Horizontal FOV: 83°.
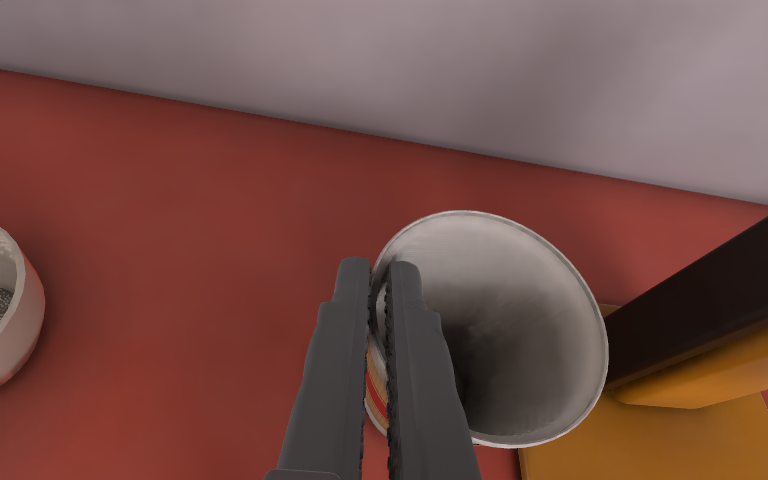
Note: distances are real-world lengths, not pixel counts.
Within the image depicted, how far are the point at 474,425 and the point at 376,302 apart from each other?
3.67 inches

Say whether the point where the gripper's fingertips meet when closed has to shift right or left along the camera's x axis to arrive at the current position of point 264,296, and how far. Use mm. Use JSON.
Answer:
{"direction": "left", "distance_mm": 70}

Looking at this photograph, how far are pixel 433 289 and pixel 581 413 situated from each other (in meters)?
0.092

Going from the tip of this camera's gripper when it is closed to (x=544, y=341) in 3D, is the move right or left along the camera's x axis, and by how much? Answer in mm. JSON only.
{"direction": "right", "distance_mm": 72}

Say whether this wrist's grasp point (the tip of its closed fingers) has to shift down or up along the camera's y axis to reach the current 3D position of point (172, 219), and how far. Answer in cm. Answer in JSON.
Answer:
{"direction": "up", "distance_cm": 2.8}

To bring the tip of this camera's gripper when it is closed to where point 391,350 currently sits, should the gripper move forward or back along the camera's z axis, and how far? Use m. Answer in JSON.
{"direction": "back", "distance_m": 0.047}

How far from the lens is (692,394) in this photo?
0.235 metres

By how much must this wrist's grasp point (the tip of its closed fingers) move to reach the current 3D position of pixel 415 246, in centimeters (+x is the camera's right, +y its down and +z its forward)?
(1.5, -1.2, 1.4)

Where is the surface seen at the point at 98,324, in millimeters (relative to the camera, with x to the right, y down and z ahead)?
(-154, 45, 234)

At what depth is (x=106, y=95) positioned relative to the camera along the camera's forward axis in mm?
320

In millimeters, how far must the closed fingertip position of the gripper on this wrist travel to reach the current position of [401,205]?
162

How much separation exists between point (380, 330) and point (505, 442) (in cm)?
10.0

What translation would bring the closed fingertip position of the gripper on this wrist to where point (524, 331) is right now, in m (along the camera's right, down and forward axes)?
(0.068, 0.028, 0.034)

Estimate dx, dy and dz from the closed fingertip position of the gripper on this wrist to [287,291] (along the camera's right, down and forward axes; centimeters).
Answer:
(-5.7, 1.7, 10.0)

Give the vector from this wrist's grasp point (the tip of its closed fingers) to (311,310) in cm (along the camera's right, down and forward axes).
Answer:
(-4.2, 2.8, 9.7)

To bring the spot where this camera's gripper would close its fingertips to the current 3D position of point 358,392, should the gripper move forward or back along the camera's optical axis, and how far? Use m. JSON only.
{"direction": "back", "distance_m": 0.074}

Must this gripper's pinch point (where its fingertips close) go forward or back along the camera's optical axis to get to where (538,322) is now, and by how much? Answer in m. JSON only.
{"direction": "forward", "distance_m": 0.026}

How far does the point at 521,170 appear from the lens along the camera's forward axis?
0.374 m

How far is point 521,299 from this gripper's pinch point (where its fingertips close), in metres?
0.074

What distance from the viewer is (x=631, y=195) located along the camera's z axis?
388 mm
